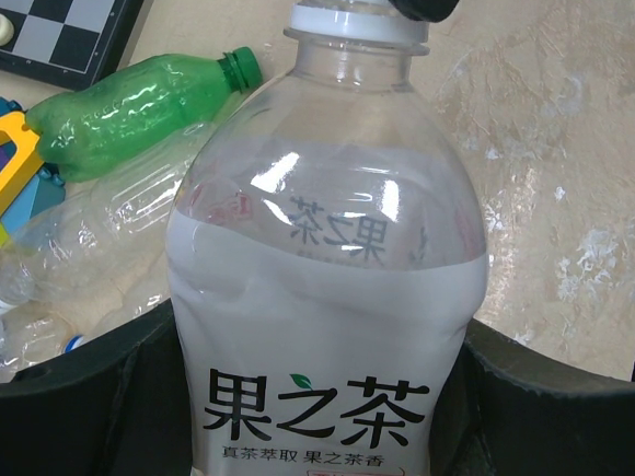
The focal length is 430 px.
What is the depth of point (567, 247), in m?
0.291
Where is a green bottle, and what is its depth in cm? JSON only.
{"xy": [91, 130], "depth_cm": 28.6}
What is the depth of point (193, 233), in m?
0.083
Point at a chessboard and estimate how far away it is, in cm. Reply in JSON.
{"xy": [71, 2], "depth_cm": 34.6}
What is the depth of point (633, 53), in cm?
30.6
